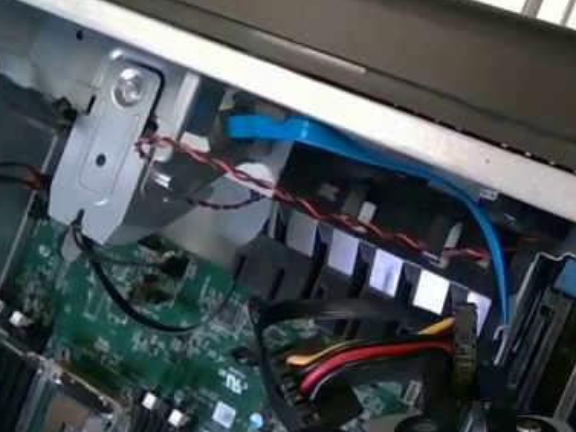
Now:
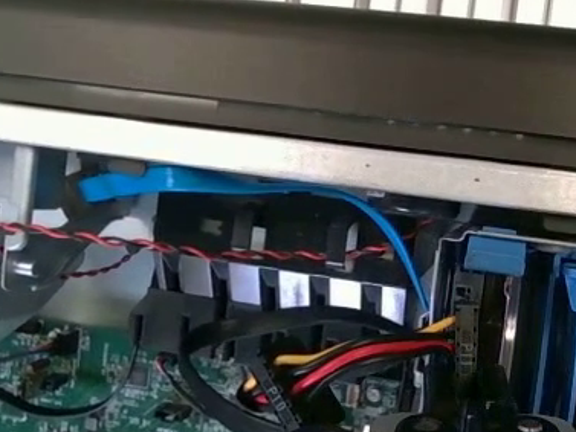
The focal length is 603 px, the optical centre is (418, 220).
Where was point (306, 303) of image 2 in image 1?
[393, 287]
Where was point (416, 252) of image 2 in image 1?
[511, 267]
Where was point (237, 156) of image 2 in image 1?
[370, 124]
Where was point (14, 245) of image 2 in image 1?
[161, 156]
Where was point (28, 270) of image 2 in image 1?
[165, 182]
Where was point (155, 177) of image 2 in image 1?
[292, 127]
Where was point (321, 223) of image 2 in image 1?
[428, 214]
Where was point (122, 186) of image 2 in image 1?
[263, 129]
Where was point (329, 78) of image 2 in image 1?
[474, 71]
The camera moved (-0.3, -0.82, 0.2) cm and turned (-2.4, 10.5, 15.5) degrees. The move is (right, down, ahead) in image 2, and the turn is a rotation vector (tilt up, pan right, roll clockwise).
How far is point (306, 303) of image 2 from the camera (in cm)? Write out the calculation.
Same point in image 1: (393, 287)
Lens distortion: small
Corrected for the turn = (393, 287) rotated by (2.4, -10.5, -15.5) degrees = (298, 282)
Parallax in y = 282 - 303 = -21 px
Pixels from centre = 282 - 220 = 62 px
Depth = (focal length * move down - pixels from centre * move ahead) / parallax = (603 * (-0.82) - 62 * 0.2) / (-21) = (-494.46 - 12.4) / (-21) = -506.86 / (-21) = 24.1 cm
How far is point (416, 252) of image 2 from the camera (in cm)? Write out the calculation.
Same point in image 1: (511, 267)
Lens distortion: small
Corrected for the turn = (511, 267) rotated by (2.4, -10.5, -15.5) degrees = (407, 230)
Parallax in y = 230 - 252 = -22 px
Pixels from centre = 230 - 220 = 10 px
Depth = (focal length * move down - pixels from centre * move ahead) / parallax = (603 * (-0.82) - 10 * 0.2) / (-22) = (-494.46 - 2) / (-22) = -496.46 / (-22) = 22.6 cm
